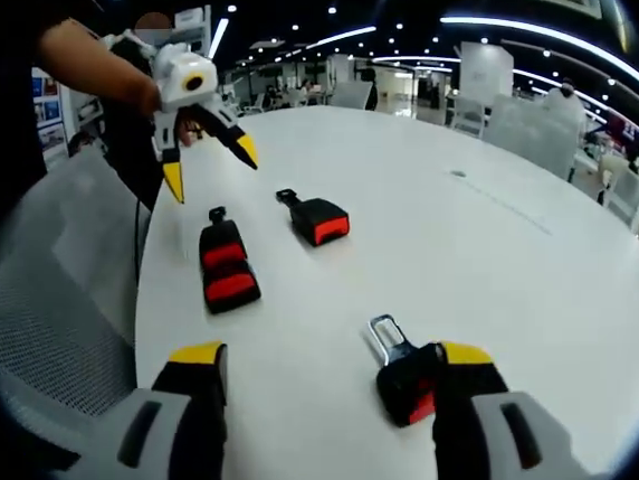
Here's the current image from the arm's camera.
### Which one is closer to the lens, the surface at (327,292) or the surface at (314,338), in this image?
A: the surface at (314,338)
B: the surface at (327,292)
A

### Which one is closer to the lens, the surface at (285,278) or the surface at (333,150), in this image?
A: the surface at (333,150)
B: the surface at (285,278)
B

### Which one is closer to the lens, the surface at (359,175) or the surface at (250,423), in this image?
A: the surface at (250,423)
B: the surface at (359,175)
A

### How far is it from the surface at (314,338) over to the surface at (250,423)?
A: 85 millimetres
B: 44 millimetres
A

### is the camera less than 100 millimetres away from the surface at (360,297)
A: No
B: Yes
A

